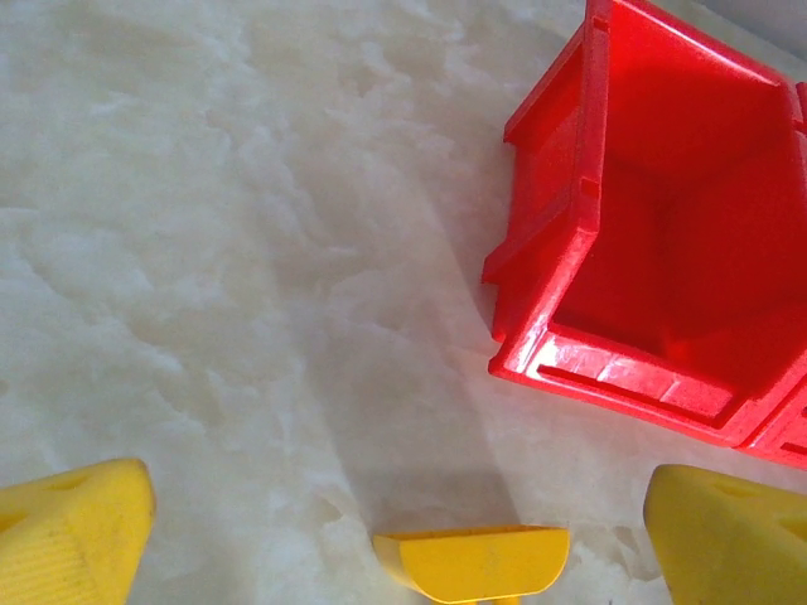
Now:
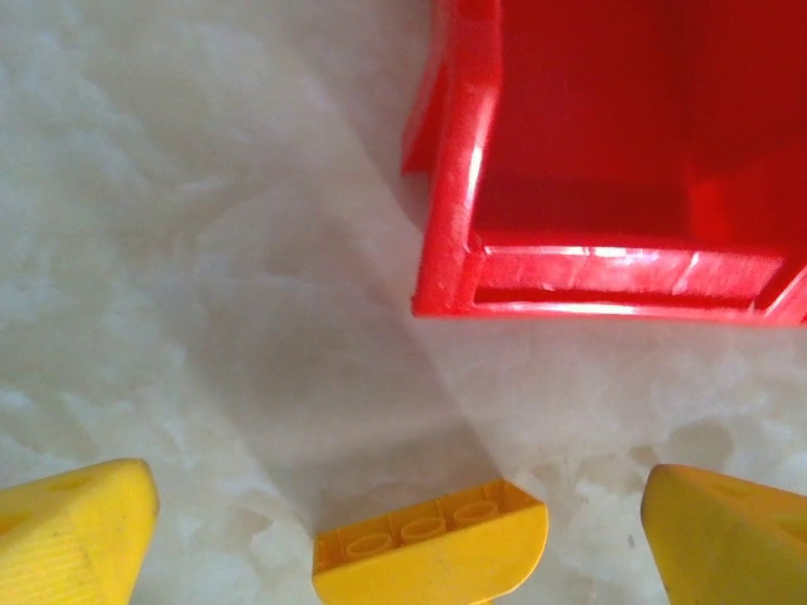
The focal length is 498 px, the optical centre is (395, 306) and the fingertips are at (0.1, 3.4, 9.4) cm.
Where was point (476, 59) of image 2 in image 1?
[588, 217]
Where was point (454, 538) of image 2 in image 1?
[504, 538]
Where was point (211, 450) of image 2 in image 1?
[307, 444]
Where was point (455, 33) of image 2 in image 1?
[576, 202]
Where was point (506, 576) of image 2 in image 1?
[536, 579]
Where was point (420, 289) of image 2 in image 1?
[501, 353]
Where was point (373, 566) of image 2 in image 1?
[444, 544]
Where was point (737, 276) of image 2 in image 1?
[703, 399]
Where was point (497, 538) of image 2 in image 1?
[534, 547]
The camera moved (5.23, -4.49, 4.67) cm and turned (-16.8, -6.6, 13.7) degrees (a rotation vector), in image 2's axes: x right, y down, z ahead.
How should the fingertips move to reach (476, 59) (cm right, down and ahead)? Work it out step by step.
Match in image 1: (588, 217)
Lens distortion: small
Without the rotation = (588, 217) rotated by (16.8, 6.6, -13.7) degrees = (635, -17)
Parallax in x = 635 - 476 = 159 px
Pixels from centre = 635 - 395 = 240 px
Depth = (focal length * move right - pixels from centre * move ahead) / parallax = (498 * 5.23 - 240 * 4.67) / 159 = (2604.54 - 1120.8) / 159 = 1483.74 / 159 = 9.3 cm
Right of the camera = (x - centre x) * depth / focal length = (476 - 395) * 9.3 / 498 = 1.5 cm
Down from the camera = (y - centre y) * depth / focal length = (59 - 306) * 9.3 / 498 = -4.6 cm
Offset = (right, down, depth) - fingertips = (1.5, -4.6, 9.3) - (0.1, 3.4, 9.4) = (1.4, -8.0, -0.1) cm
Between the fingers? no
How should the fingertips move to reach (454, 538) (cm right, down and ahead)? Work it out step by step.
Match in image 1: (504, 538)
Lens distortion: small
Without the rotation = (504, 538) rotated by (16.8, 6.6, -13.7) degrees = (588, 347)
Parallax in y = 347 - 538 = -191 px
Pixels from centre = 347 - 306 = 41 px
Depth = (focal length * move down - pixels from centre * move ahead) / parallax = (498 * (-4.49) - 41 * 4.67) / (-191) = (-2236.02 - 191.47) / (-191) = -2427.49 / (-191) = 12.7 cm
Right of the camera = (x - centre x) * depth / focal length = (454 - 395) * 12.7 / 498 = 1.5 cm
Down from the camera = (y - centre y) * depth / focal length = (538 - 306) * 12.7 / 498 = 5.9 cm
Offset = (right, down, depth) - fingertips = (1.5, 5.9, 12.7) - (0.1, 3.4, 9.4) = (1.4, 2.5, 3.3) cm
Between the fingers? no
